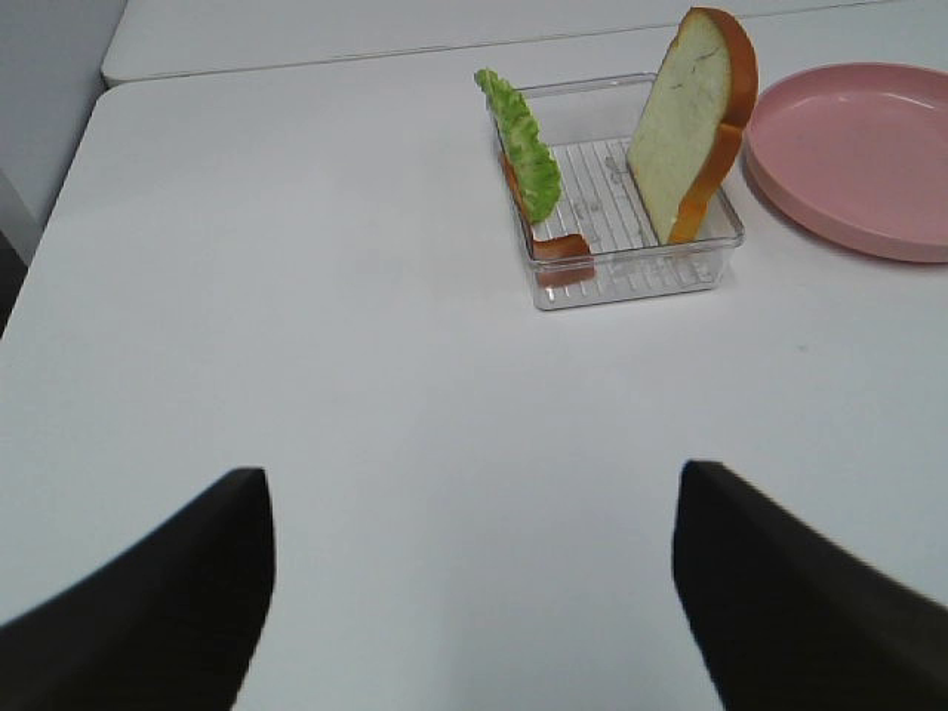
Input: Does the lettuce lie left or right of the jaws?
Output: Right.
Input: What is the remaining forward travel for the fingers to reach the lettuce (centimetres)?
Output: 41 cm.
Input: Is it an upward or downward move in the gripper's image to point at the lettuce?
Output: Up.
